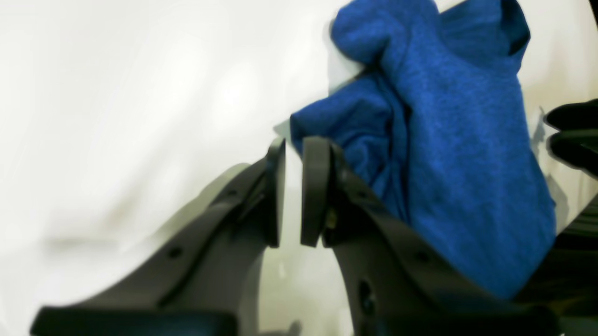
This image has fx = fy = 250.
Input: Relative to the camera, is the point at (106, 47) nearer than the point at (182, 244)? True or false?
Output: false
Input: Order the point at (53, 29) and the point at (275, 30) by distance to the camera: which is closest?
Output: the point at (53, 29)
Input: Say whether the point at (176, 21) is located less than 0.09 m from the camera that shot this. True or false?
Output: false
